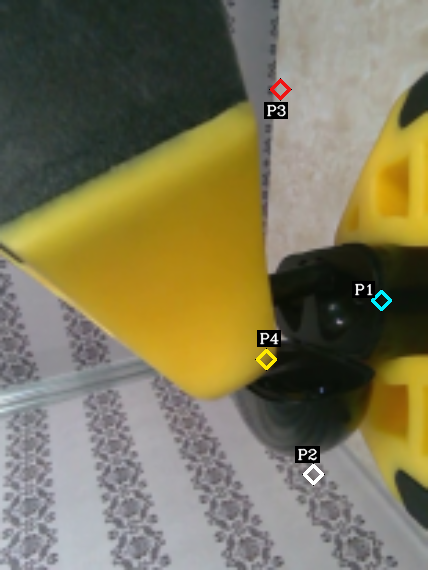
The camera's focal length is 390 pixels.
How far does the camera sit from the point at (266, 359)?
~0.06 m.
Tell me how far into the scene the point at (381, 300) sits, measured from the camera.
~0.06 m.
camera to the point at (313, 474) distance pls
~0.59 m.
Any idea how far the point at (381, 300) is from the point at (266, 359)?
~0.02 m.
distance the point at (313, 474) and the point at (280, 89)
~0.59 m.
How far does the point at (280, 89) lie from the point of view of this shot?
~0.59 m.
